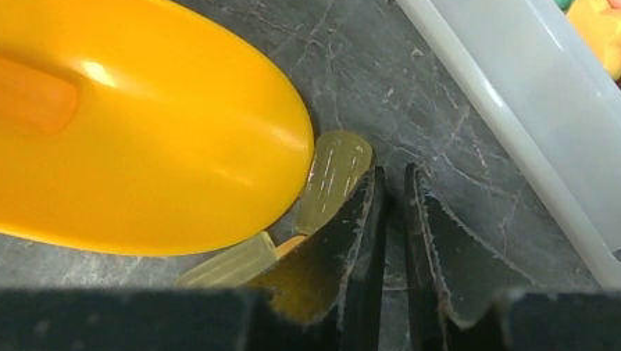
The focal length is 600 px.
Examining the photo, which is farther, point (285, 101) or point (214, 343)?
point (285, 101)

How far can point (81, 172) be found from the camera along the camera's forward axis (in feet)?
0.481

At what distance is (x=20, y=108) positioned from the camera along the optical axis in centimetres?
14.5

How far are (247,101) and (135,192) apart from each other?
0.033m

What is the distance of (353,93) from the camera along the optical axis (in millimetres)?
157

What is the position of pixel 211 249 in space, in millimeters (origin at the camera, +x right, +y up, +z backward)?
(-22, -17, -147)

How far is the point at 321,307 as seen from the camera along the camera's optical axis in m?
0.071

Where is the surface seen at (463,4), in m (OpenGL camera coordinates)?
(0.031, 0.035, -0.118)

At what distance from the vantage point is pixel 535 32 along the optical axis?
4.35 inches

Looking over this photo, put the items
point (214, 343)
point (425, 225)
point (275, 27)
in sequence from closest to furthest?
point (214, 343) → point (425, 225) → point (275, 27)

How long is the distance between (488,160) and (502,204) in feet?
0.039

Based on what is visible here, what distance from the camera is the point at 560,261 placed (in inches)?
5.86

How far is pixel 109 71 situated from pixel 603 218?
0.117 m

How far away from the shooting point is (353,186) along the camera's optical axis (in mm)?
147

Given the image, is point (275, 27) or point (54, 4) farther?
point (275, 27)

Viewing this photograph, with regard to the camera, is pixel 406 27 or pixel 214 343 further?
pixel 406 27

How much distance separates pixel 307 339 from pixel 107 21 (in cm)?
11.3

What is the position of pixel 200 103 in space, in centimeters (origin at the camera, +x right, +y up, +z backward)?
(-2.6, 1.8, -15.0)

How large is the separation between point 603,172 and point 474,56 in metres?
0.035

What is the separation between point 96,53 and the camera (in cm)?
14.7

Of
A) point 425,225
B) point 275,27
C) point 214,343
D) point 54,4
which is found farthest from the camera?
point 275,27

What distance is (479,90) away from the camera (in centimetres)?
12.3

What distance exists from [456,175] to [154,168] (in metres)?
0.074
